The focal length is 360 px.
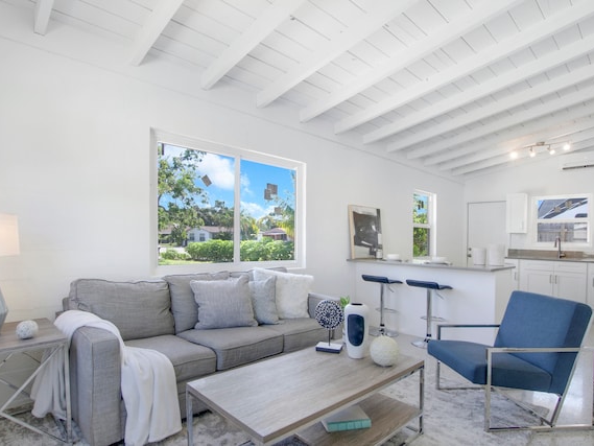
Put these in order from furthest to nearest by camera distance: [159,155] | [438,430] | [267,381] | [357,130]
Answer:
[357,130], [159,155], [438,430], [267,381]

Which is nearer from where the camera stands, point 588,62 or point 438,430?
point 438,430

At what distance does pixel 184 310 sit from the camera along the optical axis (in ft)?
9.49

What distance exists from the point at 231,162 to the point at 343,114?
1655 mm

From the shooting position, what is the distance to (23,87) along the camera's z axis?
2.50 m

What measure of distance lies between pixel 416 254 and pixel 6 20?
20.1 ft

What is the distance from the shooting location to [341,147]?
497cm

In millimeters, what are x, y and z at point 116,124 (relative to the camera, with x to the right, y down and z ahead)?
(-1473, -800, 2910)

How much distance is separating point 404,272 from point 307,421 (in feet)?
10.9

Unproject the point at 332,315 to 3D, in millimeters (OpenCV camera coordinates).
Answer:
(239, 627, 2439)

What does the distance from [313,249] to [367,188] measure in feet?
4.77

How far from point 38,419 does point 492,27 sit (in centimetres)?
437

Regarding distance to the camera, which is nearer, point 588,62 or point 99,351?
point 99,351

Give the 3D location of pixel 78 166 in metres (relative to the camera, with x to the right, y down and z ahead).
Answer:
(-1.67, -0.43, 2.72)

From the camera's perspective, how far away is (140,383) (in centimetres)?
200

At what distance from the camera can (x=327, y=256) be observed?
472cm

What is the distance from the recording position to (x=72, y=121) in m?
2.70

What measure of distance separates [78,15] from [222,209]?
1.98 metres

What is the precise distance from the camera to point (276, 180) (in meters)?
4.32

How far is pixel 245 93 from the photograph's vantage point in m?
3.81

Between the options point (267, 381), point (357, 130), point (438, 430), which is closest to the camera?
point (267, 381)

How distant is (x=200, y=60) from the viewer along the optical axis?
324 cm
